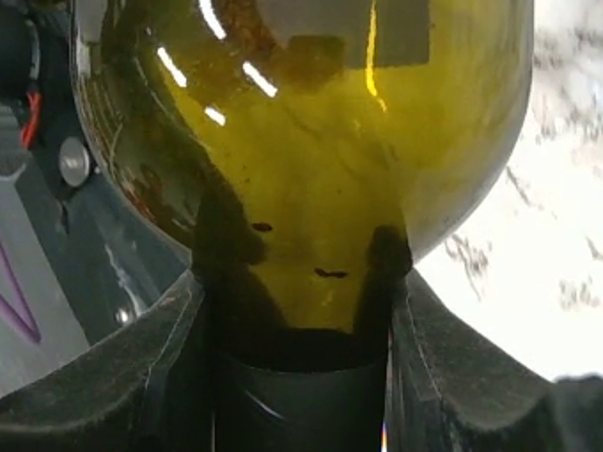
[request] Which lies at the greater depth: the spot at pixel (284, 451) or the spot at pixel (579, 192)?
[reply] The spot at pixel (579, 192)
[request] Which lies at the greater depth: the spot at pixel (62, 158) or the spot at pixel (548, 279)?
[reply] The spot at pixel (62, 158)
[request] Which lies at the greater depth: the spot at pixel (502, 226) or the spot at pixel (226, 85)?
[reply] The spot at pixel (502, 226)
[request] How far is the spot at pixel (548, 279) located from the spot at pixel (226, 85)? [mm]
[reply] 212 millimeters
[request] How far does the camera sit from the spot at pixel (600, 190)? [mm]
[reply] 247 millimeters
